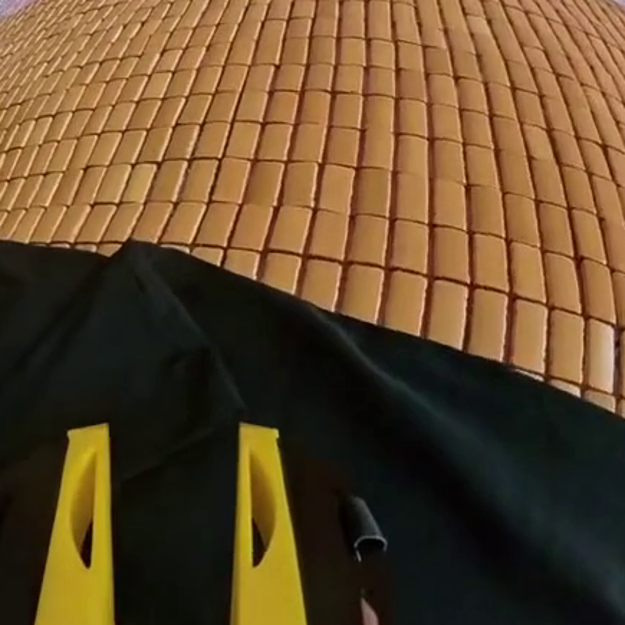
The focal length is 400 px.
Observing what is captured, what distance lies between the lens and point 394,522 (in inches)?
7.12

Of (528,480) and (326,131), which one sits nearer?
(528,480)

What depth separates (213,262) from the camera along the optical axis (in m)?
0.241

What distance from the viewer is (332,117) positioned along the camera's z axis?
28.9cm

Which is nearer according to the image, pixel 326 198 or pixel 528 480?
pixel 528 480

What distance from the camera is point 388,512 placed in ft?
0.601

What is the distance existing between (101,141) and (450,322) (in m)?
0.292

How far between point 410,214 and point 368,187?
0.102 ft

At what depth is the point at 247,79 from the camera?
1.028ft

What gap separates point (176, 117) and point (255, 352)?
8.37 inches

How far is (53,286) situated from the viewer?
0.765 feet

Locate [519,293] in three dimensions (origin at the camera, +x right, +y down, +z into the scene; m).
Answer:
(0.116, -0.016, 0.223)

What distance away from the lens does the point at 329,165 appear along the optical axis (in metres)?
0.269

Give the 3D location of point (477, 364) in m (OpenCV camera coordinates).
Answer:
(0.086, 0.022, 0.208)

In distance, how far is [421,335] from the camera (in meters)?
0.217

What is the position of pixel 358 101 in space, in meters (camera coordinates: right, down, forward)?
(0.042, -0.155, 0.295)

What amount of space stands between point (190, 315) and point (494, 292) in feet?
0.558

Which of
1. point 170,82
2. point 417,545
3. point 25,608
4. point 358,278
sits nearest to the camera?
point 25,608

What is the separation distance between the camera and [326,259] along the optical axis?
239 millimetres

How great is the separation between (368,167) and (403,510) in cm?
20.4

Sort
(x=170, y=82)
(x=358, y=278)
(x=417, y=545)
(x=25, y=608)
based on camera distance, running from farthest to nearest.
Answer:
(x=170, y=82)
(x=358, y=278)
(x=417, y=545)
(x=25, y=608)

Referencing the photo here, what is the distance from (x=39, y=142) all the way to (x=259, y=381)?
31.6 cm
